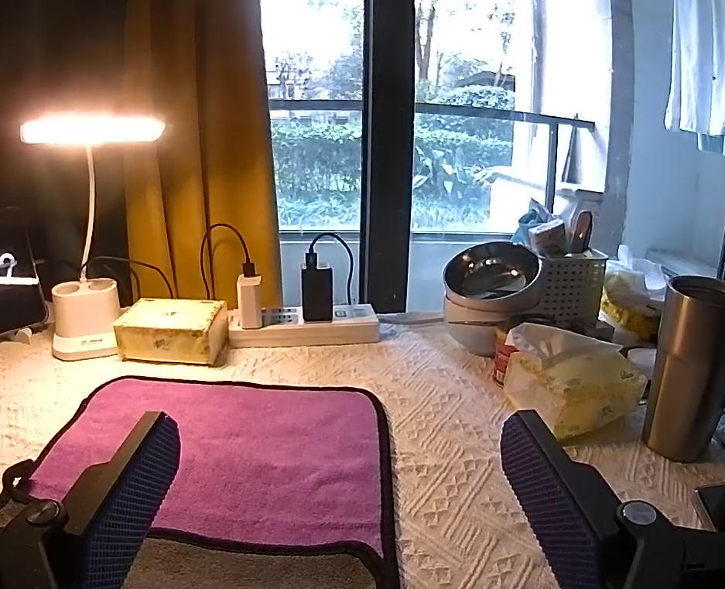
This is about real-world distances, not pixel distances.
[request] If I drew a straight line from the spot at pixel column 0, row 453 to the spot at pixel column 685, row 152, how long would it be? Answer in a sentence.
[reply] The distance of the spot at pixel column 0, row 453 from the spot at pixel column 685, row 152 is about 242.0 cm.
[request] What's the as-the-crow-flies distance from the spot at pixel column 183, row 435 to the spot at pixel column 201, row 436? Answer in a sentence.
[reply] As the crow flies, the spot at pixel column 183, row 435 to the spot at pixel column 201, row 436 is 1.7 cm.
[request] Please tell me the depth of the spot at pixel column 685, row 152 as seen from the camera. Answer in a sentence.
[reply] The z-distance from the camera to the spot at pixel column 685, row 152 is 174.0 cm.
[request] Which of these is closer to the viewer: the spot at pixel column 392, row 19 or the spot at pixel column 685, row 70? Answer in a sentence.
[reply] Of the spot at pixel column 392, row 19 and the spot at pixel column 685, row 70, the lower depth value goes to the spot at pixel column 392, row 19.
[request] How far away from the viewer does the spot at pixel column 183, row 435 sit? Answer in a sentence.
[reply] From the viewpoint of this photo, the spot at pixel column 183, row 435 is 39.0 cm away.
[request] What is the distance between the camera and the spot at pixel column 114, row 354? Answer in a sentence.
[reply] The spot at pixel column 114, row 354 is at a depth of 53.0 cm.
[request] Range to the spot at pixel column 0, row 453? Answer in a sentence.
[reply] The z-distance from the camera to the spot at pixel column 0, row 453 is 32.2 cm.
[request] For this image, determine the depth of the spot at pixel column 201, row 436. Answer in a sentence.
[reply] The depth of the spot at pixel column 201, row 436 is 39.1 cm.
